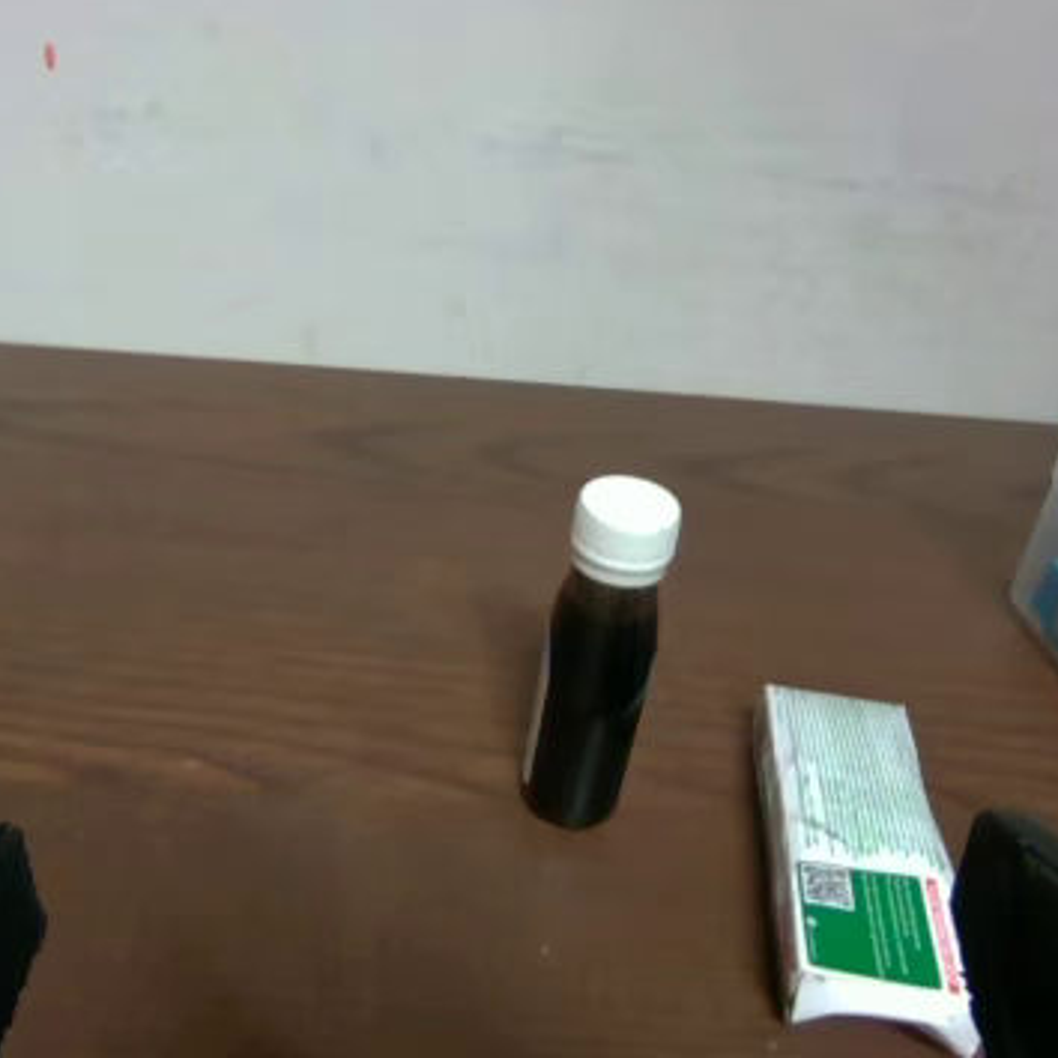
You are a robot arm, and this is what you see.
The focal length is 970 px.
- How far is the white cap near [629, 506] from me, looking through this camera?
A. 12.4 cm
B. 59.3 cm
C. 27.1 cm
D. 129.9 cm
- C
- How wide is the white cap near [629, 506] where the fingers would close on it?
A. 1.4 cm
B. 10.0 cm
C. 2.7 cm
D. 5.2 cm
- C
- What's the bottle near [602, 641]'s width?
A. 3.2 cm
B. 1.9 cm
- A
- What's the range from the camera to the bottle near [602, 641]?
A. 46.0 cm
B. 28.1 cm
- B
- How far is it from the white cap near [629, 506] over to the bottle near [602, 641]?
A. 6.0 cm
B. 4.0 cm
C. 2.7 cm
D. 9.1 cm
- B
